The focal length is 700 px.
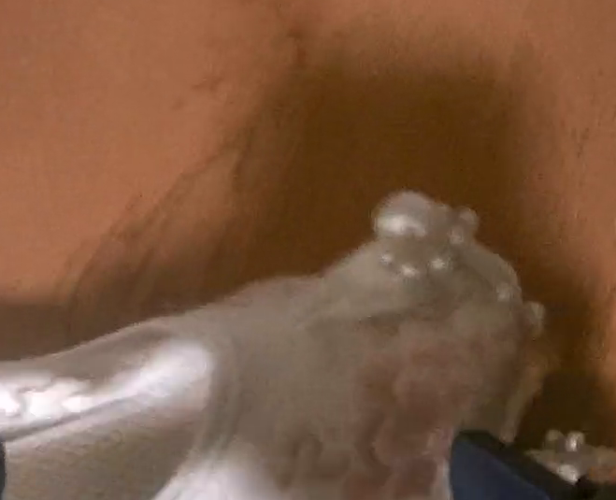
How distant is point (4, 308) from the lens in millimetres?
238

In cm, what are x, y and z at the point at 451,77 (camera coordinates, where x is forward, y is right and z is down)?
(25.7, 5.6, -6.6)

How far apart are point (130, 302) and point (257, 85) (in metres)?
0.096

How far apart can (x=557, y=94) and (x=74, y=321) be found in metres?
0.199

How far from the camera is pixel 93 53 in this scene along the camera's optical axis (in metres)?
0.277

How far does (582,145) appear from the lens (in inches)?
9.54

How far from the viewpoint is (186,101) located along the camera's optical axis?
10.35 inches

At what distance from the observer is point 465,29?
26.5cm

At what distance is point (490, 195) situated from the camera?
238 millimetres

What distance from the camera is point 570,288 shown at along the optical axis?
224mm

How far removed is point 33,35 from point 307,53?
0.126 meters

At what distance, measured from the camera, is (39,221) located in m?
0.249

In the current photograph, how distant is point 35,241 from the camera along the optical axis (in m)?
0.246

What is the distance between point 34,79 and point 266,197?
120 mm

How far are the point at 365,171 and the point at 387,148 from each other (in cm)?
1.3

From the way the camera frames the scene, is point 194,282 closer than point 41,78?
Yes

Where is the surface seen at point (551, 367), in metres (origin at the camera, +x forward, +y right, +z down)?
(0.214, 0.080, 0.037)

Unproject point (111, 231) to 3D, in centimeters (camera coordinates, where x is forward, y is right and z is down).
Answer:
(24.5, -7.1, -0.7)

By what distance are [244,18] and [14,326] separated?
0.504ft
